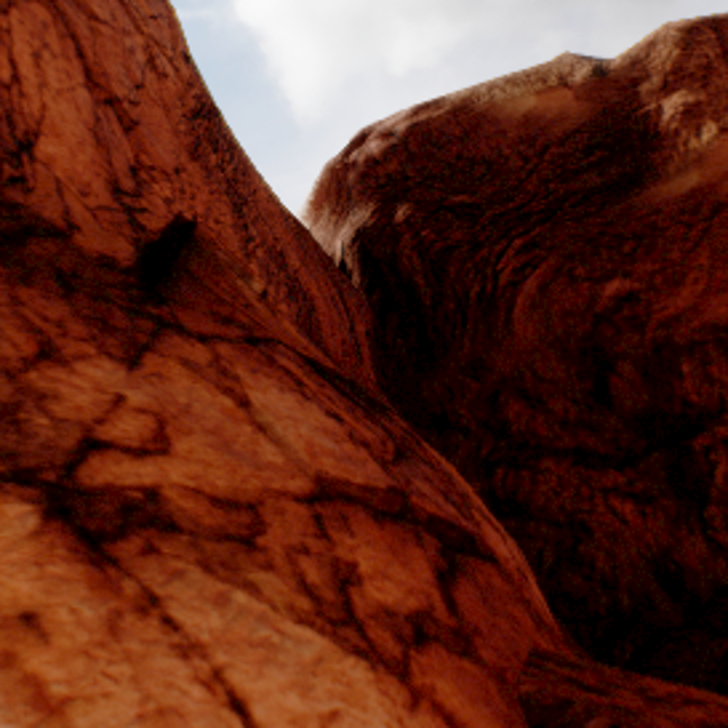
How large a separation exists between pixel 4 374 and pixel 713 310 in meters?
11.4

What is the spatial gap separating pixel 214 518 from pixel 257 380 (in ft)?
6.02

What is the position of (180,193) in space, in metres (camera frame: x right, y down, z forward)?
(-1.94, -1.83, 8.68)

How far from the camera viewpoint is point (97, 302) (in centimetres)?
586

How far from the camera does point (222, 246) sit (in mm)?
8755

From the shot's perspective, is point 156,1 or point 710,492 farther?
point 710,492

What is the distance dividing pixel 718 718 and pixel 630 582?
9.87 metres

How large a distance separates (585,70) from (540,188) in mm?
2789

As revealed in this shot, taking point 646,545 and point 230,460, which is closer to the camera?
point 230,460

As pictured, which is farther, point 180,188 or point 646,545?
point 646,545

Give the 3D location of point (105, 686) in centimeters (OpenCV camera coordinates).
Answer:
(-96, 114, 335)

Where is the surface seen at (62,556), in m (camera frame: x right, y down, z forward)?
(-1.27, 0.77, 3.73)

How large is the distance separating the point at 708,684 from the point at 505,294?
20.6 feet

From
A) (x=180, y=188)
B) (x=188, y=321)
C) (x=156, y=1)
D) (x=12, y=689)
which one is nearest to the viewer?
(x=12, y=689)

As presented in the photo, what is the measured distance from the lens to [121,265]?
22.0 ft

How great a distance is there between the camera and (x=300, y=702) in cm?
380

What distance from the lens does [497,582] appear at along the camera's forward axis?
612 cm

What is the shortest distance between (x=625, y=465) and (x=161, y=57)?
916cm

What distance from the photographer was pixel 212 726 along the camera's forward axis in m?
3.45

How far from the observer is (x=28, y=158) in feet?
21.2

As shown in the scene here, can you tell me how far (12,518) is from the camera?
12.3 feet

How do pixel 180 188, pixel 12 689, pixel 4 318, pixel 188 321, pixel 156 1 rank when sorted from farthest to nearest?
pixel 156 1, pixel 180 188, pixel 188 321, pixel 4 318, pixel 12 689

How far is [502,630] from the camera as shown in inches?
218
